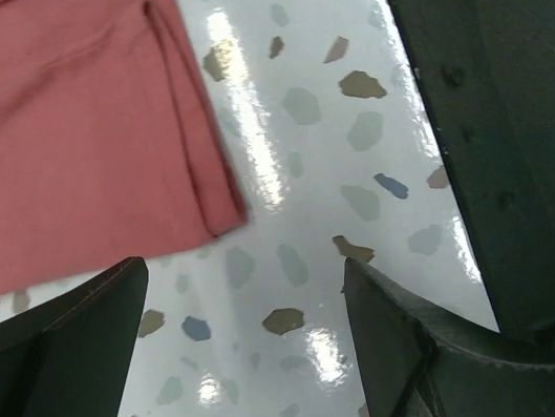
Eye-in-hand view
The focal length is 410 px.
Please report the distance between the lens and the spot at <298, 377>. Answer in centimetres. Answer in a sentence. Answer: The camera is separated from the spot at <298, 377> by 19.6 centimetres.
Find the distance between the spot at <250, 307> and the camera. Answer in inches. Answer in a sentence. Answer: Seen from the camera, the spot at <250, 307> lies at a depth of 7.9 inches.
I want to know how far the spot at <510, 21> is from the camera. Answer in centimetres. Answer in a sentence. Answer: From the lens, the spot at <510, 21> is about 16.4 centimetres away.
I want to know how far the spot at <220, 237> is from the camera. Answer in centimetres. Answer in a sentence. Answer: In camera coordinates, the spot at <220, 237> has a depth of 20.1 centimetres.
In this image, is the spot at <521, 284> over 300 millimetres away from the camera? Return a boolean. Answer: false
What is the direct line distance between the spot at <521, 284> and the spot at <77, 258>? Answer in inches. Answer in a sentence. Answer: The segment joining the spot at <521, 284> and the spot at <77, 258> has a length of 8.5 inches.
